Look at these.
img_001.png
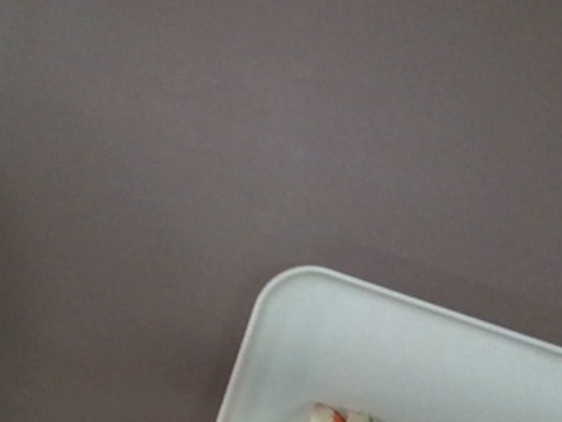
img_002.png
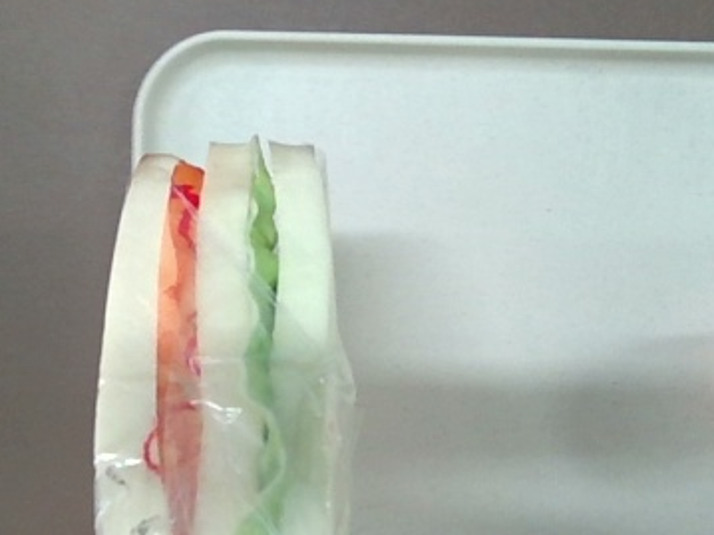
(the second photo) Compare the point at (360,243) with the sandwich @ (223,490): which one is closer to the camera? the sandwich @ (223,490)
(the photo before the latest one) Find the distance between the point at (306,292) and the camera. Close to 38 centimetres.
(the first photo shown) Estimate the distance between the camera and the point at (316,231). That's 39 centimetres.
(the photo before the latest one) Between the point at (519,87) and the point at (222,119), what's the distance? About 17 centimetres apart.
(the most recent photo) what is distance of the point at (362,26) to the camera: About 30 centimetres.
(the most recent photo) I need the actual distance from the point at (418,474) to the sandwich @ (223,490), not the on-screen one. approx 20 centimetres
